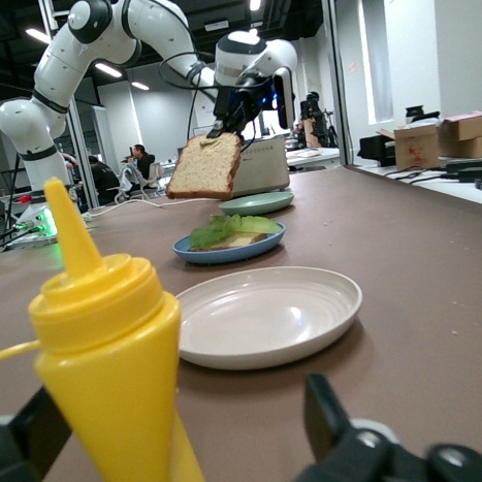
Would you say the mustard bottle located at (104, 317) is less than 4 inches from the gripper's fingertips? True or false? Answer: true
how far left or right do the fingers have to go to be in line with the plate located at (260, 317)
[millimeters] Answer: 54 millimeters right
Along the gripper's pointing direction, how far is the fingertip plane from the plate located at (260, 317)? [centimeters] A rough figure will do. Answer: 23 centimeters
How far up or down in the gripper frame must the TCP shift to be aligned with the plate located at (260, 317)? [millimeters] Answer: 49 millimeters down
